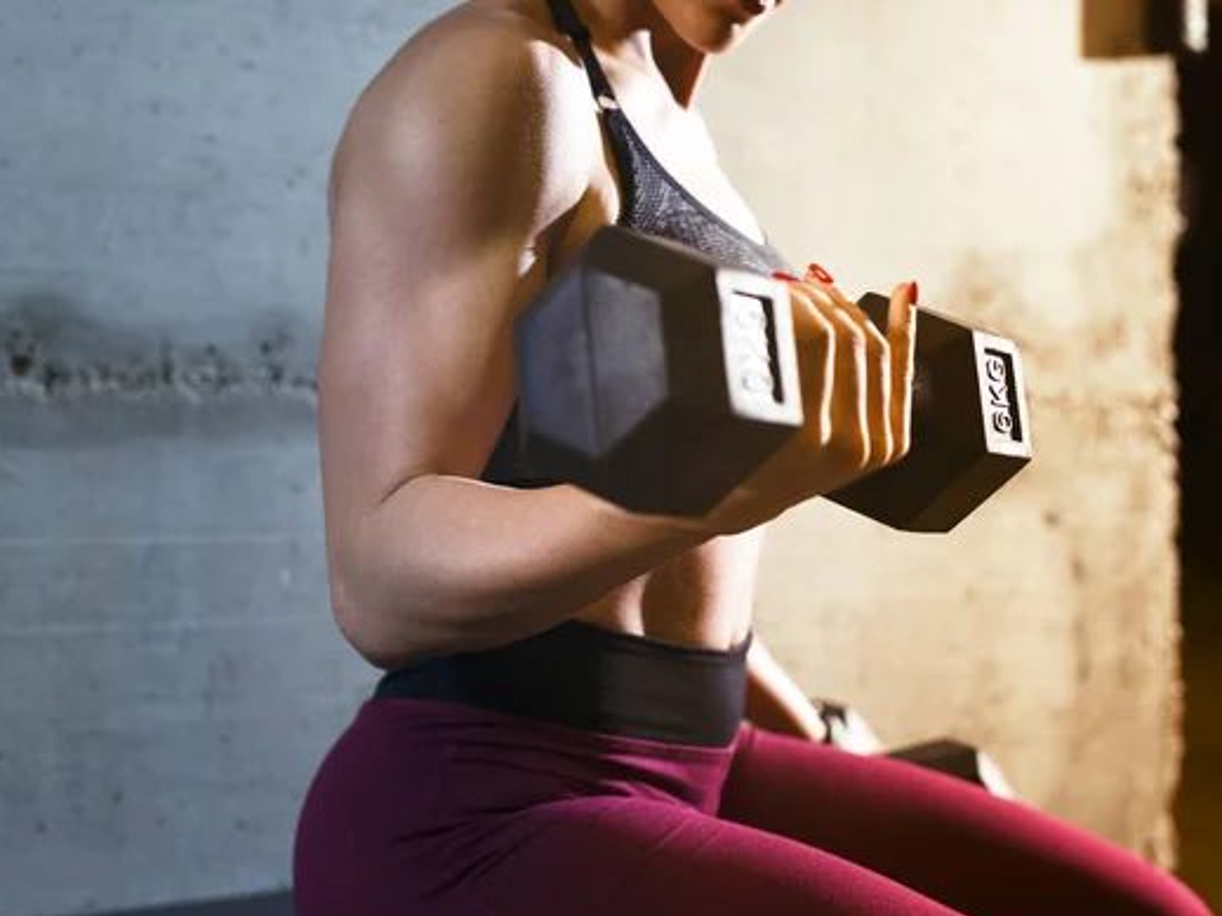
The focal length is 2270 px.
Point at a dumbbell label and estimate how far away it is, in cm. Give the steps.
Position in the image: (1001, 396)
Endpoints: (990, 335), (1011, 453)
Size in the image = sqrt((1011 - 990)**2 + (453 - 335)**2) = 120 px
True size ~ 6.4 cm
Depth = focal length * true size / size in the image = 2270 * 6.4 / 120 = 121.1 cm
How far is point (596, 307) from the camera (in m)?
0.98
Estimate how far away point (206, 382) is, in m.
1.72
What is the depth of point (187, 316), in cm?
171.1
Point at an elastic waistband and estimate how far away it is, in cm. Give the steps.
Position in the image: (596, 684)
Endpoints: (389, 674), (742, 693)
Size in the image = sqrt((742 - 389)**2 + (693 - 674)**2) = 354 px
True size ~ 19.2 cm
Depth = focal length * true size / size in the image = 2270 * 19.2 / 354 = 123.1 cm
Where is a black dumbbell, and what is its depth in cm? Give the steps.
Position in the image: (728, 392)
Endpoints: (521, 349), (1030, 443)
Size in the image = sqrt((1030 - 521)**2 + (443 - 349)**2) = 518 px
True size ~ 22.3 cm
Depth = focal length * true size / size in the image = 2270 * 22.3 / 518 = 97.7 cm
